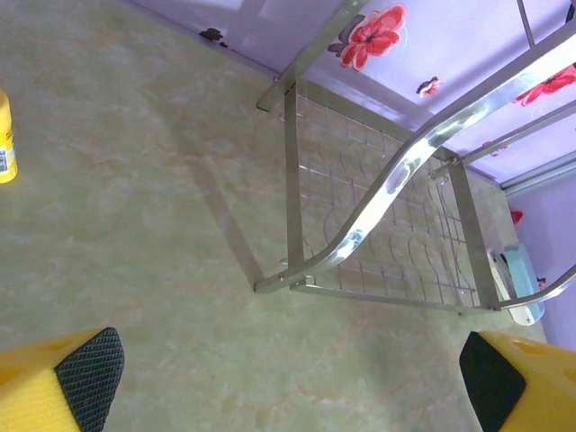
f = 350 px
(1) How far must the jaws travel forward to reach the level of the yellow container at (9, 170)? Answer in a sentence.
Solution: To be level with the yellow container, the gripper must still advance 20.0 centimeters.
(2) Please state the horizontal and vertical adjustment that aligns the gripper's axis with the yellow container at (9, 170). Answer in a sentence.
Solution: To center the yellow container at (9, 170) on the tool axis, the gripper moves 23.7 centimeters to the left and 3.7 centimeters down.
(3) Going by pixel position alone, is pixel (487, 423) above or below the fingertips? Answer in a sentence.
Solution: Pixel (487, 423) appears below the fingertips in the camera image.
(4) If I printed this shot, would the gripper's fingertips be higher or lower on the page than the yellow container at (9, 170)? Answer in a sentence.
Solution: The gripper's fingertips are lower in the shot.
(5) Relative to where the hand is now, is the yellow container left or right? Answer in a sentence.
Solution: Measured against the claw, the yellow container lies left.
